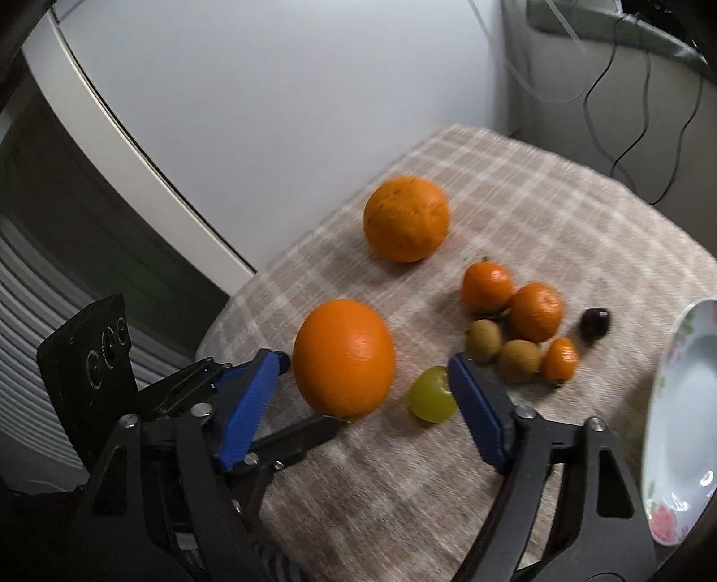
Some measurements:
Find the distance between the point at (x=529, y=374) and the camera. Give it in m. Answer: 0.132
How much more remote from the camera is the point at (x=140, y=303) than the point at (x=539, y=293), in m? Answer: 0.201
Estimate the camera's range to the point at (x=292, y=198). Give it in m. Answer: 0.284
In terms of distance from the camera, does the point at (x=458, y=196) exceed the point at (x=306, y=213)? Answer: No
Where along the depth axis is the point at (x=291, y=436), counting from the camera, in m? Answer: 0.111
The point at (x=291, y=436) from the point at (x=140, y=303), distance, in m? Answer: 0.404
